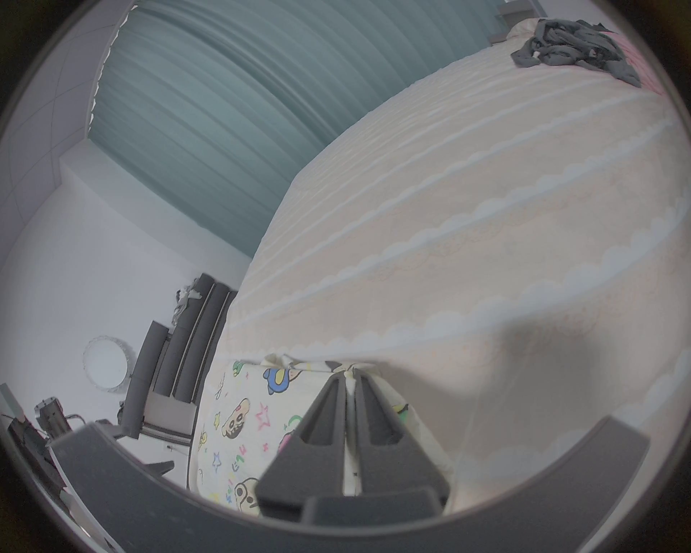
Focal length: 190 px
Q1. Is pixel x=330, y=241 nearer to the camera than pixel x=234, y=380, or the other way round? Answer in a sentence.
A1. I'd say pixel x=234, y=380.

Q2. Who's closer to the camera, pixel x=399, y=291 or pixel x=466, y=306? Answer in a sentence.
A2. Pixel x=466, y=306 is nearer.

Q3. From the camera, how far is pixel x=282, y=114 (cm)? A rough figure will do. Tell me briefly.
A3. Maybe 99 centimetres.

Q4. Which is more close to camera, pixel x=327, y=192 or pixel x=487, y=389? Answer in a sentence.
A4. That's pixel x=487, y=389.

Q5. How far from pixel x=330, y=241 is pixel x=399, y=291 (cm)? A rough figure will do. Tell me briefly.
A5. roughly 15 centimetres

